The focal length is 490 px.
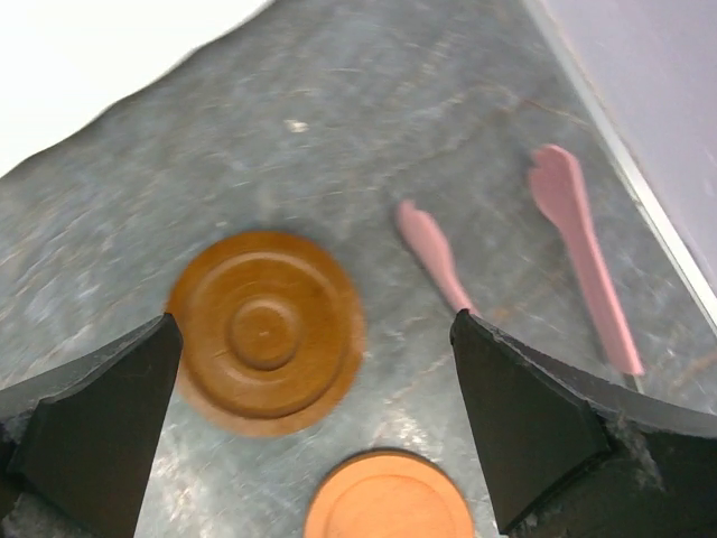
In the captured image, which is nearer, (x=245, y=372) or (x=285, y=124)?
(x=245, y=372)

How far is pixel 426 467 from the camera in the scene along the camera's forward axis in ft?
0.853

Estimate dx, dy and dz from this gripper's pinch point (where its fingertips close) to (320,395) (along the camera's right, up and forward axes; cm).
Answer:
(-0.7, -5.0, 10.9)

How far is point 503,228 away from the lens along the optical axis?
0.282m

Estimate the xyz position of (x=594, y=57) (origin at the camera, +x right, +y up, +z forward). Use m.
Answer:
(0.145, 0.131, 0.311)

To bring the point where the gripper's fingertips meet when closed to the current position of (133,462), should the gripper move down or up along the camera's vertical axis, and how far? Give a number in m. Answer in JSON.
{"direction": "down", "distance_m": 0.028}

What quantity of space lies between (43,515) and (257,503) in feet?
0.674

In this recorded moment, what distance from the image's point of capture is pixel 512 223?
28.2cm

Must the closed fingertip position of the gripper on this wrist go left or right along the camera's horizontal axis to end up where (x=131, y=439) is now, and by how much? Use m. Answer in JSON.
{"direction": "left", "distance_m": 0.039}

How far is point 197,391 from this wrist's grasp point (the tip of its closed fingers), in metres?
0.134

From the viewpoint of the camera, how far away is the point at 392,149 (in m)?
0.281

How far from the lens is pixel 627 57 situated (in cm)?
29.8

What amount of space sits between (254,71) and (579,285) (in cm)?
22.3

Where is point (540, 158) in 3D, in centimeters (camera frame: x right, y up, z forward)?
(9.8, 6.0, 27.1)

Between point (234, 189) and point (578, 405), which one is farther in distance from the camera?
point (234, 189)

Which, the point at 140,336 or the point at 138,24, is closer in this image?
the point at 140,336

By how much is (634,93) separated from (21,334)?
38.7cm

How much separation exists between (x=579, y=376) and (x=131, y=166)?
25.6cm

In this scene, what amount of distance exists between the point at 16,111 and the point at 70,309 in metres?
0.117

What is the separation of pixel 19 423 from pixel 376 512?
22.7 centimetres

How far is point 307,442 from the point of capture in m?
0.263

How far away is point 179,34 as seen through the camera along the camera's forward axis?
0.266m

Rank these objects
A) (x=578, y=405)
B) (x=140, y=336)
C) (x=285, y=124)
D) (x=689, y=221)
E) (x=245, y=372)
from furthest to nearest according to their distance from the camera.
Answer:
(x=689, y=221), (x=285, y=124), (x=245, y=372), (x=140, y=336), (x=578, y=405)

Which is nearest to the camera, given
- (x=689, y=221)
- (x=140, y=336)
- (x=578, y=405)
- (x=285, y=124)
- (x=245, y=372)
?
(x=578, y=405)

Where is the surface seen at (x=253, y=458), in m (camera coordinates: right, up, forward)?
(-0.057, -0.104, 0.260)

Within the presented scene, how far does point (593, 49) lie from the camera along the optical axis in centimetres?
31.2

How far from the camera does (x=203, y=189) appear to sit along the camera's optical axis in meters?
0.271
